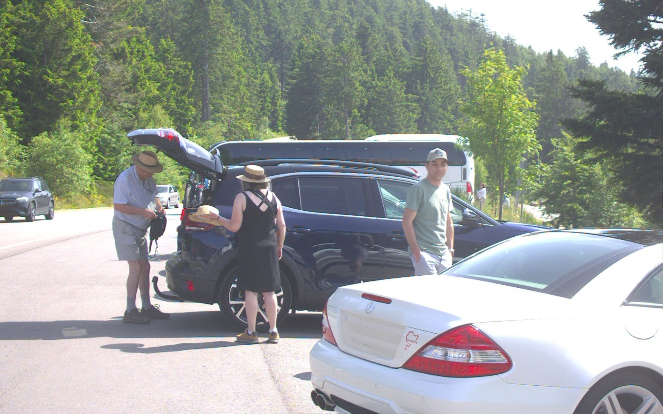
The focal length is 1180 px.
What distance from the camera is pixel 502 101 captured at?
1063 inches

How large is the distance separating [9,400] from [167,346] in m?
2.77

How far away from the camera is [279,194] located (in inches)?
420

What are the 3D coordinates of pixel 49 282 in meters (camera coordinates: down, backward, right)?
(1.07, -16.09, -3.81)

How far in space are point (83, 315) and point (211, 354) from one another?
9.27ft

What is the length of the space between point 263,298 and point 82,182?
217ft

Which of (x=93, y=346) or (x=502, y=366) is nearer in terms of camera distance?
(x=502, y=366)

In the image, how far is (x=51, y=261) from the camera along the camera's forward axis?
1973cm

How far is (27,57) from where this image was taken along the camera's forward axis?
76.8 meters

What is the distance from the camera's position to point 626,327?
5628 millimetres

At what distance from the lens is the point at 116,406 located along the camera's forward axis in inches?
307

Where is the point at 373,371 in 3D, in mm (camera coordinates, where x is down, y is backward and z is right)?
(835, -5877, 221)

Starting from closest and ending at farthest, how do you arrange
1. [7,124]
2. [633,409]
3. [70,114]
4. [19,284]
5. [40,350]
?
[633,409]
[40,350]
[19,284]
[7,124]
[70,114]

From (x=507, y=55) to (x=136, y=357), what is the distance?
1872cm

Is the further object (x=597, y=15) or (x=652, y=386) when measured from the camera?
(x=597, y=15)

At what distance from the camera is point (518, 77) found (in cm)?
2633

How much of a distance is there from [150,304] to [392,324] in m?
6.73

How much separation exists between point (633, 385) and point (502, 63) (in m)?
22.2

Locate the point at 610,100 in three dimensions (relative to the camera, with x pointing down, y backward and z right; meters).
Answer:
(-1.75, -20.33, 4.83)

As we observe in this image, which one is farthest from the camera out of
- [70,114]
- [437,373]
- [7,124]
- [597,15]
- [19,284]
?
[70,114]

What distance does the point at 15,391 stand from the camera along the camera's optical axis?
837cm

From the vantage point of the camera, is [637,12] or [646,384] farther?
[637,12]

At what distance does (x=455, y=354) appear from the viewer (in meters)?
5.41
